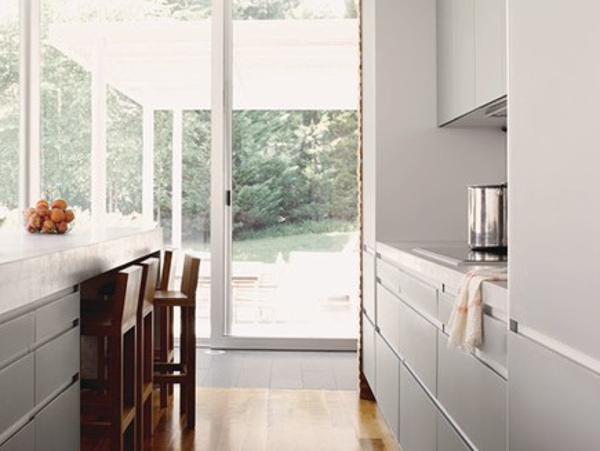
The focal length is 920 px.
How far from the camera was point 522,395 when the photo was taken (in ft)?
6.34

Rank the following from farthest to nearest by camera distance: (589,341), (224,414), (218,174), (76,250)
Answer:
1. (218,174)
2. (224,414)
3. (76,250)
4. (589,341)

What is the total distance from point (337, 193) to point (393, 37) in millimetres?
1921

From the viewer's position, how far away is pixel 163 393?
4.75 m

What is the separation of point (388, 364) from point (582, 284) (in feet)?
8.33

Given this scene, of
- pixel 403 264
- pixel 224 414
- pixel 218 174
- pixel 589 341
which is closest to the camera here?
pixel 589 341

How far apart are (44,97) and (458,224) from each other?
10.6 ft

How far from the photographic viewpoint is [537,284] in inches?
73.2

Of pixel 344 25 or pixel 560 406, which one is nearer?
pixel 560 406

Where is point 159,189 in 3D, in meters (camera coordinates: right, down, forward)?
(-1.01, -0.26, 6.52)

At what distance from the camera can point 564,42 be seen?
66.7 inches

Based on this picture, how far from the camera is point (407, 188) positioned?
15.4 ft

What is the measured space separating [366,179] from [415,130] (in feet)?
1.79

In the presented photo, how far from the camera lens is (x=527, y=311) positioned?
1.92 m

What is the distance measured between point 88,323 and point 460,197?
2.09 metres

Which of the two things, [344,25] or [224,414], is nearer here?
[224,414]

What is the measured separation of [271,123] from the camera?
6.48 metres

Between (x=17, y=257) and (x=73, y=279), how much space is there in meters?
0.57

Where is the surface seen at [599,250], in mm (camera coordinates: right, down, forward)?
(464, 38, 1512)

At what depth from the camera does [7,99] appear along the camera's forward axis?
641 cm

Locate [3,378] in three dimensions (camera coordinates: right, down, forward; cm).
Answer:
(-73, 38, 222)

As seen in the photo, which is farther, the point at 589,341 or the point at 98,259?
the point at 98,259

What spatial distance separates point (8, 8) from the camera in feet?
21.1
